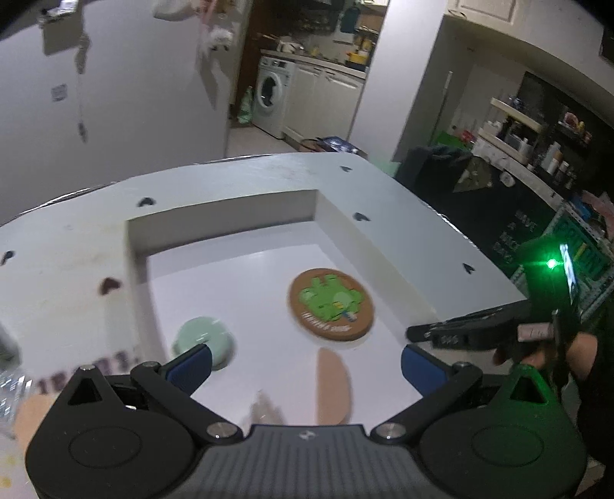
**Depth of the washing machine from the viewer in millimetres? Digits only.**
2412

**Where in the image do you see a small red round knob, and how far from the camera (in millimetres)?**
no small red round knob visible

